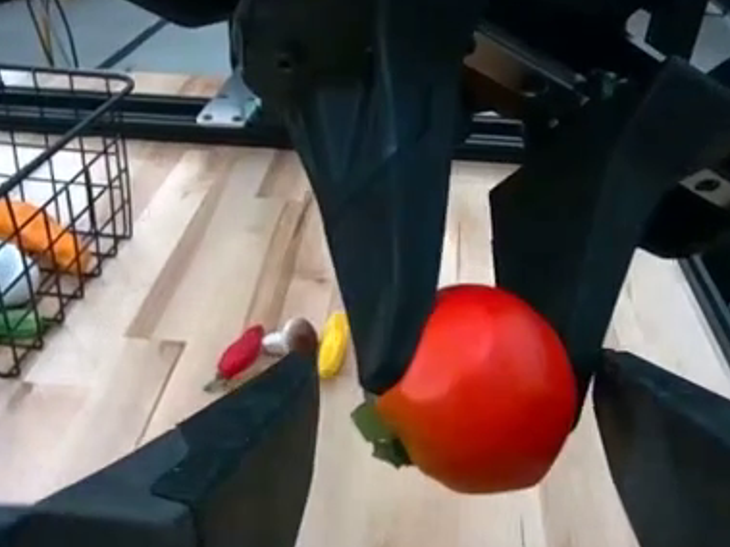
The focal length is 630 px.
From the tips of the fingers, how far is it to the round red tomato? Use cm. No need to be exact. 2 cm
